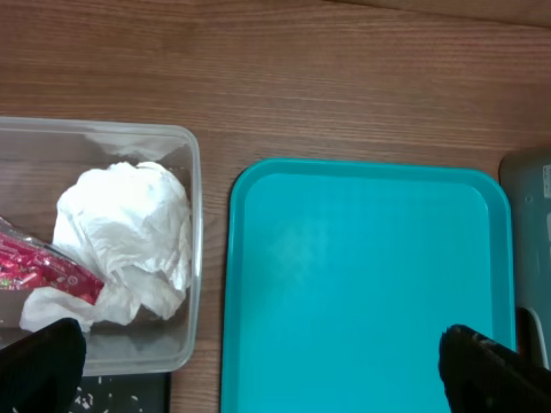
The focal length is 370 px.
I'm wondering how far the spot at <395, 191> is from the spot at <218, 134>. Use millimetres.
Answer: approx. 201 millimetres
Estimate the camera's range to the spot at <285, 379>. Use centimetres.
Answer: approx. 36.7 centimetres
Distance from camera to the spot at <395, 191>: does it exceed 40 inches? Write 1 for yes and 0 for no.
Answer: 0
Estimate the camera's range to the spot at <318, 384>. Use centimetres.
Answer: approx. 37.2 centimetres
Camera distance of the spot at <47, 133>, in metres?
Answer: approx. 0.284 metres
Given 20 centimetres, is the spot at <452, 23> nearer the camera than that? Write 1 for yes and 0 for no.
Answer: 0
